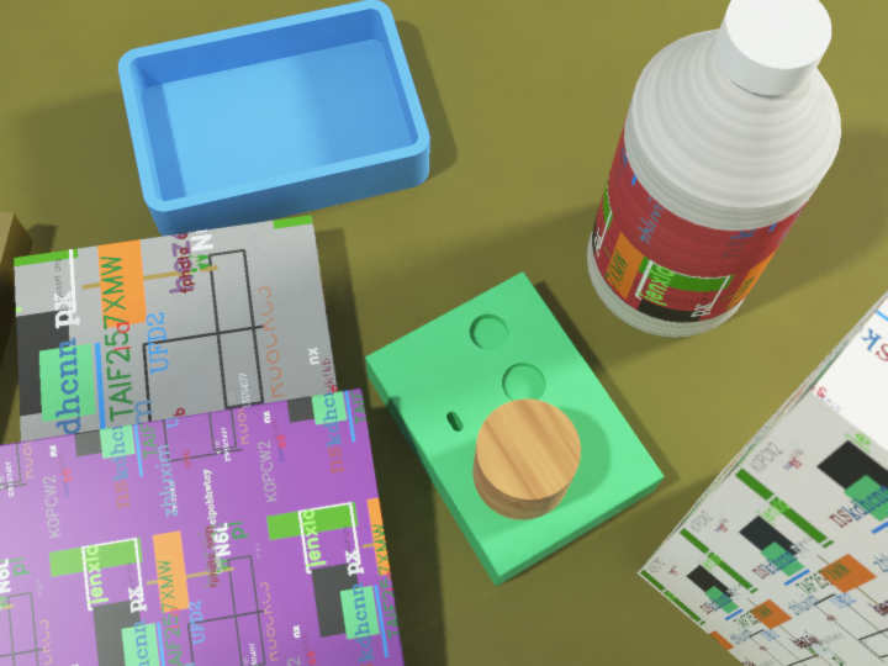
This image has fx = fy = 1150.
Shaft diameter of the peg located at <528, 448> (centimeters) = 3cm
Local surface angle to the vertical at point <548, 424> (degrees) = 90 degrees
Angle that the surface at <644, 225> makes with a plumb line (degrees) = 0 degrees
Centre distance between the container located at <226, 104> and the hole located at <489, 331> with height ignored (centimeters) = 13cm
